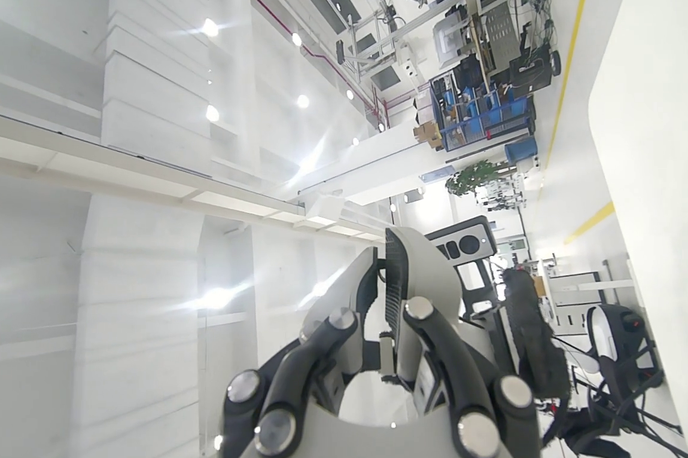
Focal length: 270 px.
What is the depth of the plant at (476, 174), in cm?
556.8
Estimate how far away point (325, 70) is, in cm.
680.4
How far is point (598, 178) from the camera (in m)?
2.453
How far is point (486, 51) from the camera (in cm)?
344.1
